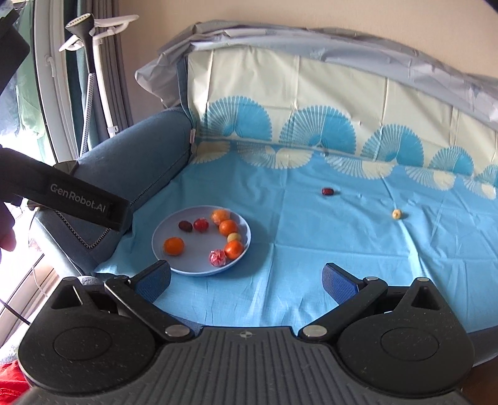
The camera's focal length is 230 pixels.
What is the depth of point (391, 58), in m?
0.558
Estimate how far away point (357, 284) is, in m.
0.090
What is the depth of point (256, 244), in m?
0.456
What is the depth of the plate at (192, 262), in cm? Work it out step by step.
Physical size ≈ 19.4 cm
Edge pixels: (151, 240), (250, 240)
Size in pixels = 250 − 151 = 99 px
Distance from the camera = focal length × physical size / size in pixels = 230 × 19.4 / 99 = 45.1 cm
